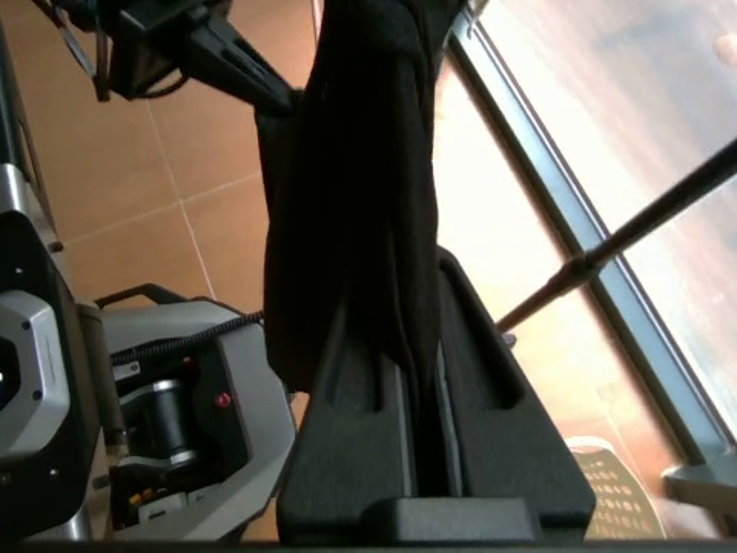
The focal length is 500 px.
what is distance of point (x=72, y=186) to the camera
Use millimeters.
Approx. 1312 millimeters.
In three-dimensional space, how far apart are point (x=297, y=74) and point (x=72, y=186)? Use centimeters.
Approx. 72.1 centimeters.
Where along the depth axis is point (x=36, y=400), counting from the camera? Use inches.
Approx. 15.7 inches.
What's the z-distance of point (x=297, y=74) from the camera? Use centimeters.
Approx. 153.1 centimeters.
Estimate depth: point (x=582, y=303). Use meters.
Approx. 1.336 meters.
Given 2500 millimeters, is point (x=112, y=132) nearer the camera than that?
Yes.
